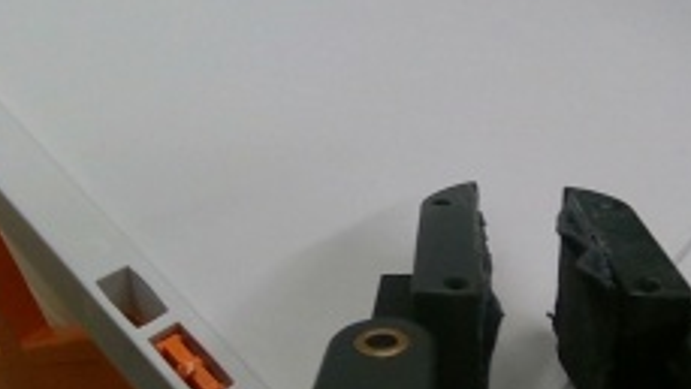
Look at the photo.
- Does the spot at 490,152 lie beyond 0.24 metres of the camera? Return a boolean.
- false
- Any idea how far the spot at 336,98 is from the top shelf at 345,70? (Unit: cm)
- Around 1.2 centimetres.
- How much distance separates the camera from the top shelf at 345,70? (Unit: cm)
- Depth: 14.1 centimetres.
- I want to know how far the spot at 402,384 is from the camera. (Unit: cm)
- Roughly 6.1 centimetres.
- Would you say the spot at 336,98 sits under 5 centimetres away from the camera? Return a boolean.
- false
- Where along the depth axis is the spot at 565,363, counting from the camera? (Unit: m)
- The camera is 0.089 metres from the spot at 565,363.
